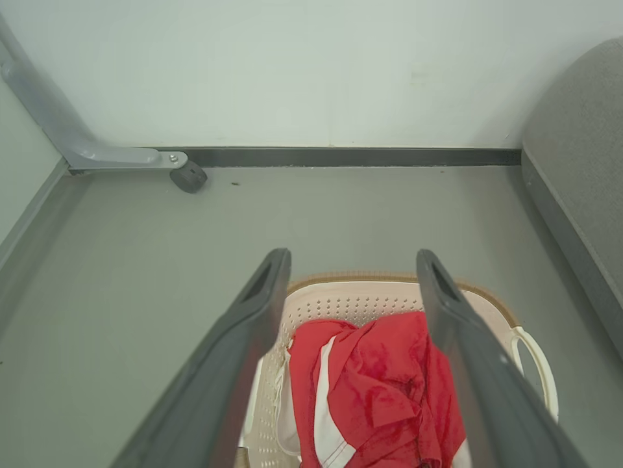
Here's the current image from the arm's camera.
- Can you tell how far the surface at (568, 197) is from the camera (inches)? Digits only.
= 19
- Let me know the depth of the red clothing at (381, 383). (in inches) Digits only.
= 14
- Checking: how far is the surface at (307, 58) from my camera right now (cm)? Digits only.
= 53
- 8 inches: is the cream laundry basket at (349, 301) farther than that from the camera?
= Yes
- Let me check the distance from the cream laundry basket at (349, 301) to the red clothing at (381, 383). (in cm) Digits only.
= 11
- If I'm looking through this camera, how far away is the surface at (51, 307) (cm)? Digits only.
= 52
